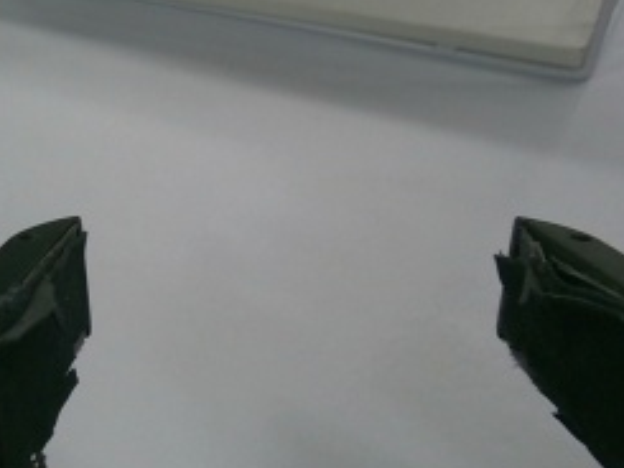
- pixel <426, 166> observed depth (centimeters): 22.5
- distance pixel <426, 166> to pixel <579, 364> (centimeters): 15.0
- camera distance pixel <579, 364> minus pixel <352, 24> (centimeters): -18.8
